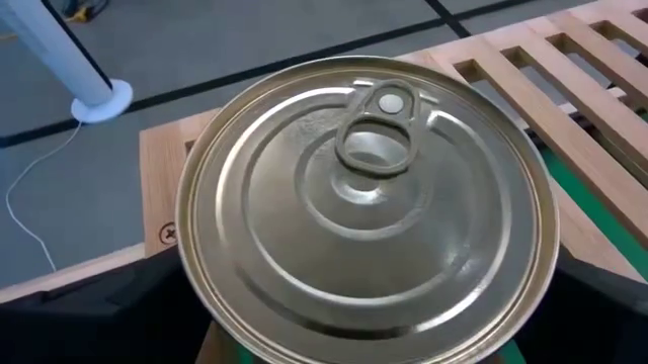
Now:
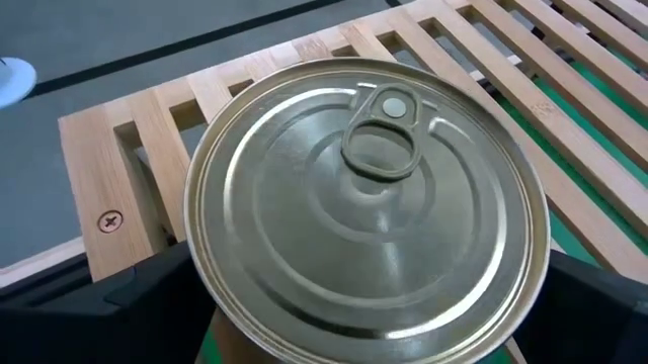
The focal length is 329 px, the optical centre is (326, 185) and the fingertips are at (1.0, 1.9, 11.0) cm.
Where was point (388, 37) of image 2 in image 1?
[466, 66]
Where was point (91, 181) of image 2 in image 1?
[159, 191]
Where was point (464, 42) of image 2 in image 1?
[553, 72]
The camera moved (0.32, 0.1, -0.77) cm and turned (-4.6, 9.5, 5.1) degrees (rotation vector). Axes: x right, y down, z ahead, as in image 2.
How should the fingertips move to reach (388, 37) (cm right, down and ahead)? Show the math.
Same point in image 1: (466, 66)
Lens distortion: small
Corrected for the turn = (466, 66) rotated by (4.6, -9.5, -5.1) degrees = (397, 33)
Parallax in x = 397 - 388 = 9 px, too small to triangulate
Estimated depth ≈ 18.2 cm
Right of the camera = (x - centre x) · depth / focal length = (388 - 326) · 18.2 / 329 = 3.4 cm
Down from the camera = (y - centre y) · depth / focal length = (37 - 185) · 18.2 / 329 = -8.2 cm
Offset = (right, down, depth) - fingertips = (3.4, -8.2, 18.2) - (1.0, 1.9, 11.0) = (2.4, -10.1, 7.2) cm
Between the fingers? no
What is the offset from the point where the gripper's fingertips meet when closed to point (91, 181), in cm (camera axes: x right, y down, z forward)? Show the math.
Same point in image 1: (159, 191)
Lens distortion: small
Corrected for the turn = (159, 191) rotated by (4.6, -9.5, -5.1) degrees = (84, 183)
Parallax in x = 84 - 91 = -7 px, too small to triangulate
Estimated depth ≈ 13.0 cm
Right of the camera = (x - centre x) · depth / focal length = (91 - 326) · 13.0 / 329 = -9.3 cm
Down from the camera = (y - centre y) · depth / focal length = (181 - 185) · 13.0 / 329 = -0.2 cm
Offset = (right, down, depth) - fingertips = (-9.3, -0.2, 13.0) - (1.0, 1.9, 11.0) = (-10.3, -2.1, 2.0) cm
Between the fingers? no
